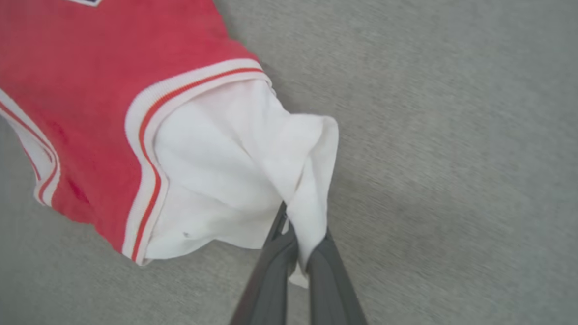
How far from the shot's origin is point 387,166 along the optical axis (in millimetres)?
156

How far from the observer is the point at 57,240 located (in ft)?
0.549

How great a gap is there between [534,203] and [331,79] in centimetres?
15.6

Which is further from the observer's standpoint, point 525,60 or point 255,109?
point 525,60

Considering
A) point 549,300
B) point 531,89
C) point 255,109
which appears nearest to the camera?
point 255,109

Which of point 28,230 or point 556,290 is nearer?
point 556,290

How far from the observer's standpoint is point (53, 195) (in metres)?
0.146

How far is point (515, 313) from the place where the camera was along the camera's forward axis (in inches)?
5.61

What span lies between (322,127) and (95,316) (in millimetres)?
196

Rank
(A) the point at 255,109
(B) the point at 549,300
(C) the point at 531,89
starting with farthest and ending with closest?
(C) the point at 531,89, (B) the point at 549,300, (A) the point at 255,109

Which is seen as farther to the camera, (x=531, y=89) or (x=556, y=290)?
(x=531, y=89)

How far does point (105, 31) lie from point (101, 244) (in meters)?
0.136

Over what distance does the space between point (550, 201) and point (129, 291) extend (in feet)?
0.930

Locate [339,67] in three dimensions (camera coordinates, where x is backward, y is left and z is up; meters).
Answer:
(-0.167, -0.035, 0.066)

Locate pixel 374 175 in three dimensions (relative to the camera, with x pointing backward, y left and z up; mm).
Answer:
(-156, -55, -8)

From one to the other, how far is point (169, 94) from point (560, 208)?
0.245 m

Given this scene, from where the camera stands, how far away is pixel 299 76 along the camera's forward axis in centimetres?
16.6

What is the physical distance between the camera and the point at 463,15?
0.586 ft

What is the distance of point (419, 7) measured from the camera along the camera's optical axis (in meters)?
0.179

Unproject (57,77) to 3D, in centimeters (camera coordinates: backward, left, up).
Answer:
(-14.0, 13.6, 5.0)

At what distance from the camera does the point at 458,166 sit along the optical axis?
156 mm

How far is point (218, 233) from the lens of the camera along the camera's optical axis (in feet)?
0.417
